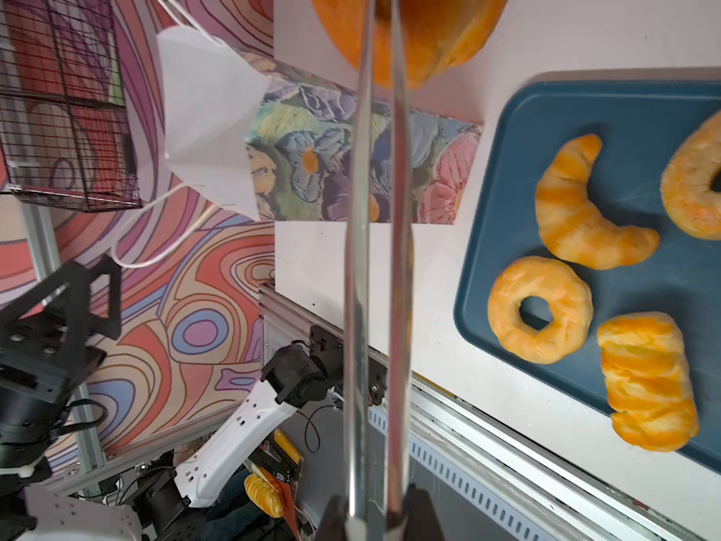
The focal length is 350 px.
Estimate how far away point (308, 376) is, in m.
0.546
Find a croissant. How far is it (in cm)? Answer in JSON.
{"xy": [579, 234], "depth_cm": 31.5}
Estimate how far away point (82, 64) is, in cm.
49.2
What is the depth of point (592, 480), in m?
0.392
